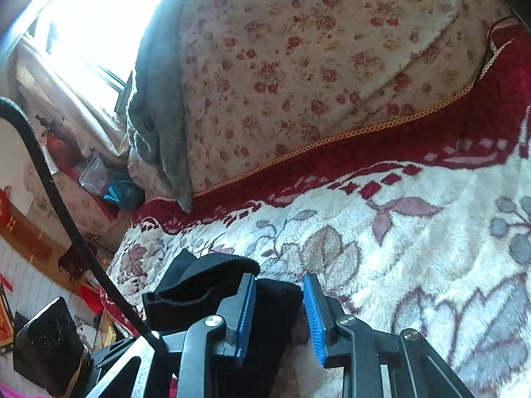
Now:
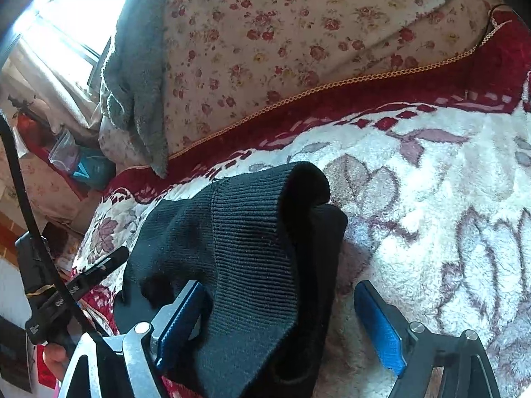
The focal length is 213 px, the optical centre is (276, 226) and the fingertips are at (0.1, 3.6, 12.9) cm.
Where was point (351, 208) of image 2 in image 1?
[319, 279]
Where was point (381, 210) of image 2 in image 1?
[340, 285]
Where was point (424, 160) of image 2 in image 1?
[387, 239]
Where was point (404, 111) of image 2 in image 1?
[390, 174]
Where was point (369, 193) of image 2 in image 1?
[336, 267]
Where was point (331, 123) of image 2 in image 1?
[325, 185]
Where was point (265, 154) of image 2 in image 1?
[271, 211]
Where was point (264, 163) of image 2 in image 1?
[268, 221]
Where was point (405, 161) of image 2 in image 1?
[373, 237]
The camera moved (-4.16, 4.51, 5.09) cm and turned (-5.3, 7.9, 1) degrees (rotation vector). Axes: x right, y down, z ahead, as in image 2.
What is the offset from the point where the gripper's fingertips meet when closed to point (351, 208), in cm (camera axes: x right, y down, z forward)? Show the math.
Match in image 1: (319, 279)
Lens distortion: small
With the camera's turn undone = (319, 279) rotated by (5.3, -7.9, -1) degrees = (289, 257)
Disparity in x = 289 - 351 = -62 px
Pixels from centre = 289 - 276 = 13 px
Depth = (focal length * move right - pixels from centre * move ahead) / disparity = (213 * (-4.16) - 13 * 5.09) / (-62) = (-886.08 - 66.17) / (-62) = -952.25 / (-62) = 15.4 cm
Right of the camera: about 5.6 cm
Down from the camera: about -1.4 cm
Offset = (right, down, depth) - fingertips = (5.6, -1.4, 15.4) - (0.1, 3.6, 12.9) = (5.5, -5.0, 2.5) cm
Between the fingers? no
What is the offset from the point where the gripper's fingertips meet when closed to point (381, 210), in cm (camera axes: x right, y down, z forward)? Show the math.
Match in image 1: (340, 285)
Lens distortion: too large to triangulate
Depth: about 13.5 cm
Right of the camera: about 7.3 cm
Down from the camera: about -1.1 cm
Offset = (right, down, depth) - fingertips = (7.3, -1.1, 13.5) - (0.1, 3.6, 12.9) = (7.2, -4.7, 0.6) cm
Between the fingers? no
